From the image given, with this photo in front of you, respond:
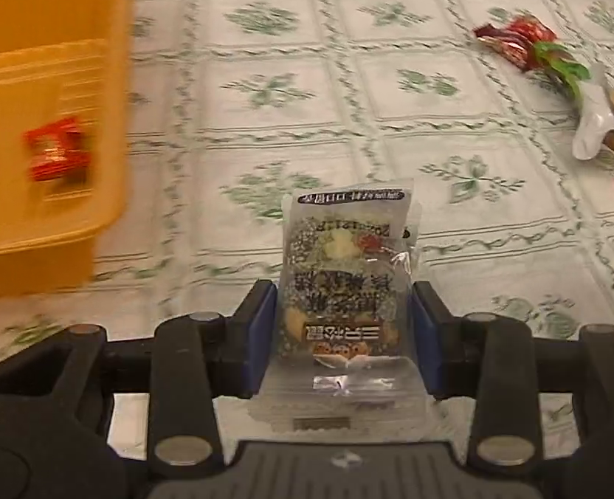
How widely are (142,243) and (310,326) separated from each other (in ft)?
0.416

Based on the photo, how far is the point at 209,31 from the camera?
36.0cm

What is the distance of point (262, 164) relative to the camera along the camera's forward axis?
280 mm

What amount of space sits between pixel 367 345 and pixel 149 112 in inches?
8.64

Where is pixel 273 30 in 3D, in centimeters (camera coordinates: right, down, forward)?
(-2.5, -15.2, 36.4)

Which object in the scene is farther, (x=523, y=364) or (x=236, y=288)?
(x=236, y=288)

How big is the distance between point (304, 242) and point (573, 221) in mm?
164

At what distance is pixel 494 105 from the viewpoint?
1.043 feet

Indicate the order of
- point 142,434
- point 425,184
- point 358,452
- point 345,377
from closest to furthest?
point 358,452
point 345,377
point 142,434
point 425,184

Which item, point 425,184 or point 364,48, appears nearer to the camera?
point 425,184

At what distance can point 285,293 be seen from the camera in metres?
0.152

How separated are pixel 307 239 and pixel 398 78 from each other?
0.671 ft

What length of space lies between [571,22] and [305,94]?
250 millimetres

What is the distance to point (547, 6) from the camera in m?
0.402

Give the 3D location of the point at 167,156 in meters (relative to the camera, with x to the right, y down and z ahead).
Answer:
(-0.074, -0.048, 0.282)

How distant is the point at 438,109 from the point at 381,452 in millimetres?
279

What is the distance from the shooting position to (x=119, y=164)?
0.184m

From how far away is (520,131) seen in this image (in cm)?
30.3

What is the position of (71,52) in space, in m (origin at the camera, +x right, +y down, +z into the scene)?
(-0.168, -0.131, 0.344)

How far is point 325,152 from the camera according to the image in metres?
0.286

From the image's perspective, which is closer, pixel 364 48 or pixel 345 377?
pixel 345 377

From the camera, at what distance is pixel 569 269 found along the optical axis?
0.238 m

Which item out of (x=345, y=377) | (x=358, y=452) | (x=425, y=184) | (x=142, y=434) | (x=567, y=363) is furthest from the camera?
(x=425, y=184)
